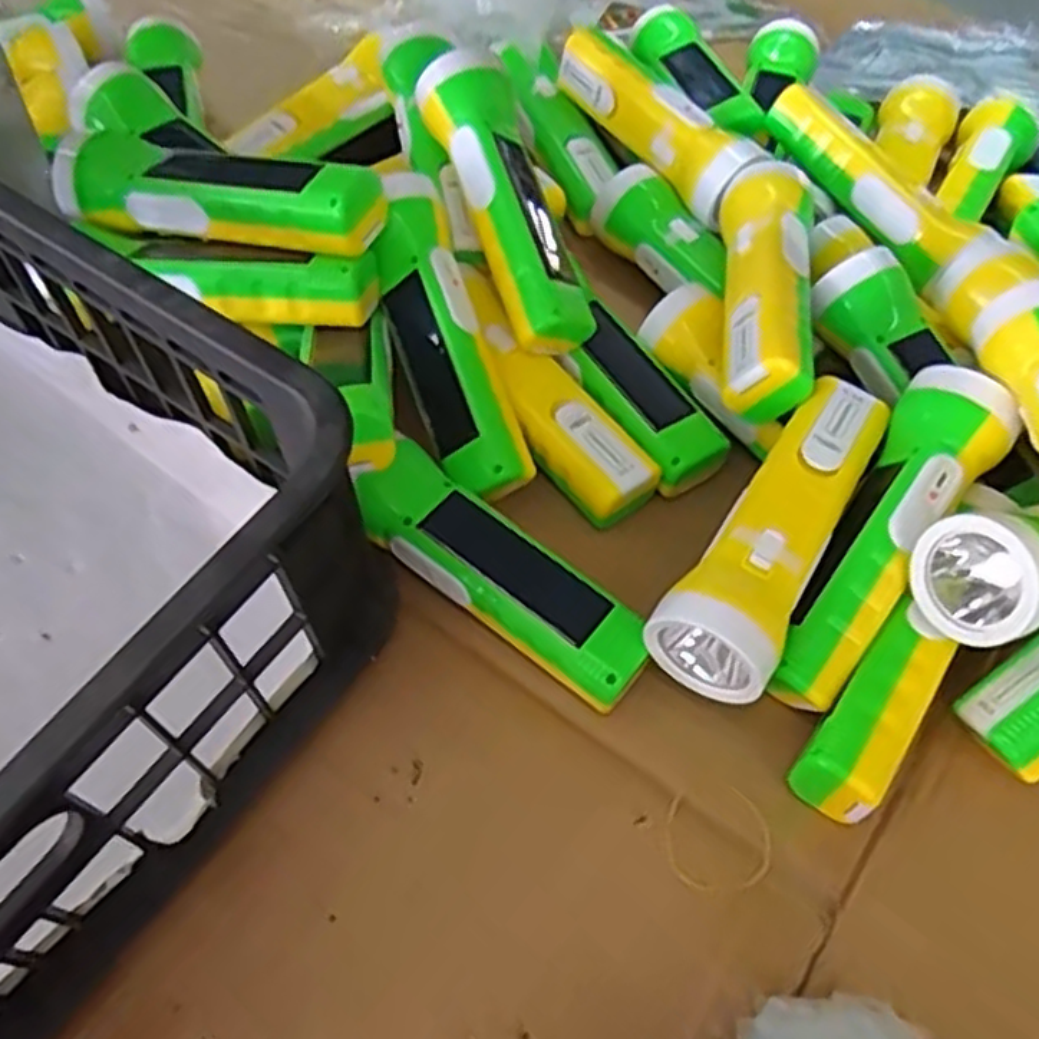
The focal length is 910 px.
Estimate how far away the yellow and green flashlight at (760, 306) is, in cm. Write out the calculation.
Edges: (764, 161), (766, 423)
Real size: about 14.1 cm
Size in pixels = sqrt((766 - 764)^2 + (423 - 161)^2) = 262 px
Distance from the camera = focal length * real size / size in pixels = 910 * 14.1 / 262 = 49.0 cm
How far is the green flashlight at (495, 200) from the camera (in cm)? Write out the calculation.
Edges: (447, 51), (557, 354)
Real size: about 17.3 cm
Size in pixels = sqrt((557 - 447)^2 + (354 - 51)^2) = 322 px
Distance from the camera = focal length * real size / size in pixels = 910 * 17.3 / 322 = 48.9 cm
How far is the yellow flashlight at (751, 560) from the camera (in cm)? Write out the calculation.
Edges: (843, 380), (688, 690)
Real size: about 15.7 cm
Size in pixels = sqrt((843 - 688)^2 + (690 - 380)^2) = 347 px
Distance from the camera = focal length * real size / size in pixels = 910 * 15.7 / 347 = 41.2 cm
